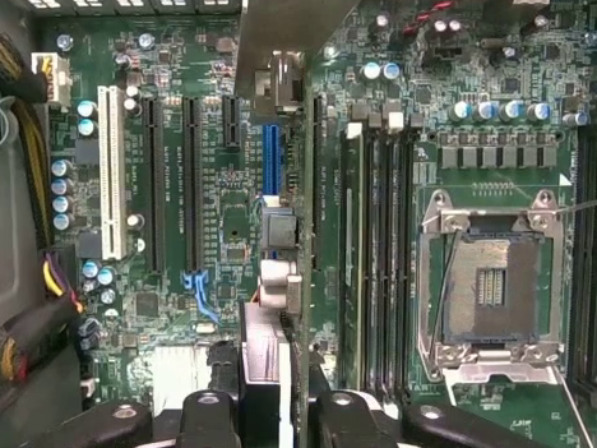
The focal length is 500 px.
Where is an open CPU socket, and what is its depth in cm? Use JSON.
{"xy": [493, 285], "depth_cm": 26.4}
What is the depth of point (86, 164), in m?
0.256
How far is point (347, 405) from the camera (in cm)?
10.8
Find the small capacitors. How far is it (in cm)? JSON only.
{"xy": [63, 189], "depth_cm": 25.3}
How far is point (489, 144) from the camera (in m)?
0.259
